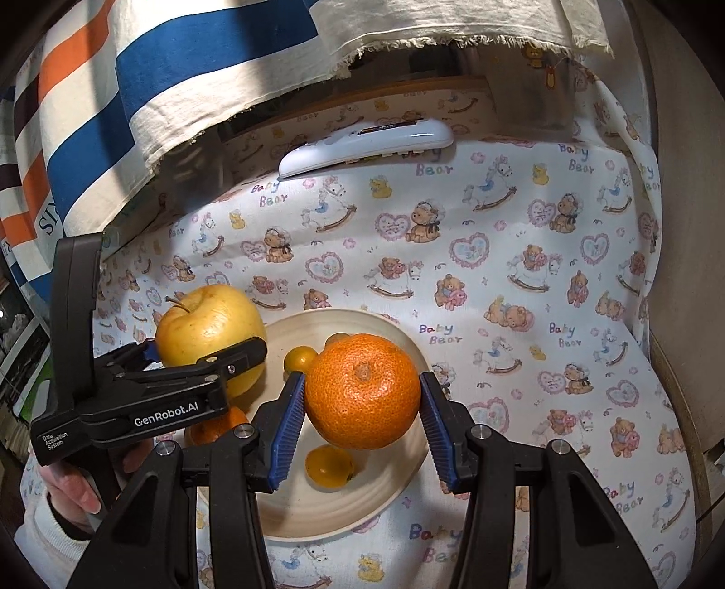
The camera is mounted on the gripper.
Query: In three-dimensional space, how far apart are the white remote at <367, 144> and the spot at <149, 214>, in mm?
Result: roughly 377 millimeters
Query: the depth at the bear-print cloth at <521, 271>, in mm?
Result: roughly 220 millimeters
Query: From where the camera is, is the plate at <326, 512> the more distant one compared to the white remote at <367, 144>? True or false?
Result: false
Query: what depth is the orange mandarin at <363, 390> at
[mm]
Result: roughly 100 millimeters
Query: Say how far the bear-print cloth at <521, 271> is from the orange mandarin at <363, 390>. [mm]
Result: roughly 196 millimeters
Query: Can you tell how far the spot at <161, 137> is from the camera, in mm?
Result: roughly 129 millimeters
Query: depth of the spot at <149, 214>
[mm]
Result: roughly 329 millimeters
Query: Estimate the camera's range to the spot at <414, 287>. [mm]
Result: roughly 257 millimeters
